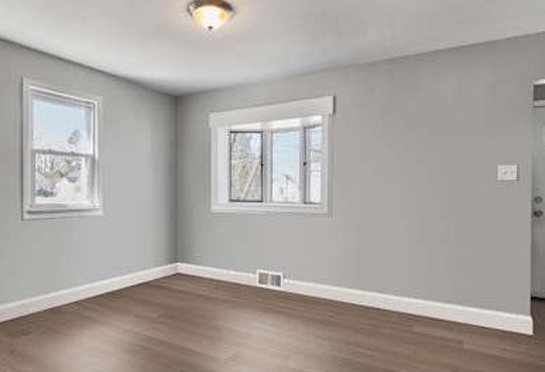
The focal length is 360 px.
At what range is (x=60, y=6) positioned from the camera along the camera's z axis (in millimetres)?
2269

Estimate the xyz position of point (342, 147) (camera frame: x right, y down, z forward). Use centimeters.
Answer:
(67, -38, 365)

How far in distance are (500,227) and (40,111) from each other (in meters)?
4.10

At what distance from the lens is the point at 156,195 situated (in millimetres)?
4304

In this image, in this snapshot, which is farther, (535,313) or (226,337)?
(535,313)

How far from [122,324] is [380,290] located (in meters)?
2.33

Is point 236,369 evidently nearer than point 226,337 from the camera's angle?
Yes

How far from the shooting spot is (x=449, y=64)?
10.6 ft

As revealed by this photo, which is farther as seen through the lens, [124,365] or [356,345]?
[356,345]

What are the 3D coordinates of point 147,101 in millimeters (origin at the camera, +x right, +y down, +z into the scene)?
(-1518, -1015, 4159)

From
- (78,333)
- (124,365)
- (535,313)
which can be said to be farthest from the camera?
(535,313)

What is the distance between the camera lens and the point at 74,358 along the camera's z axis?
2.15 metres

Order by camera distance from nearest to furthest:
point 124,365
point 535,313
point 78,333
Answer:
point 124,365 → point 78,333 → point 535,313

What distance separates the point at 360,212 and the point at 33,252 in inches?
120

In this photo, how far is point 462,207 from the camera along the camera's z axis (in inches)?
125

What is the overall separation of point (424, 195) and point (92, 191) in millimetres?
3218

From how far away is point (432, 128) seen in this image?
329 cm

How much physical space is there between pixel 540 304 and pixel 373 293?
1.71m

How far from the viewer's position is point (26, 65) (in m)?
2.92

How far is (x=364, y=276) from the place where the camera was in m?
3.53

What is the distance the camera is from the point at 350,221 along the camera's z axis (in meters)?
3.60

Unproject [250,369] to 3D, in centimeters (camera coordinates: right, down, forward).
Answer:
(-14, 110, 213)

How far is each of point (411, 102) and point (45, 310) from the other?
12.4 feet
